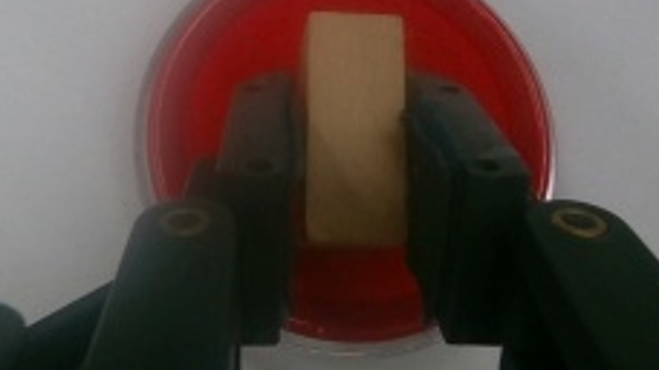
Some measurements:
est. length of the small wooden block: 3 centimetres
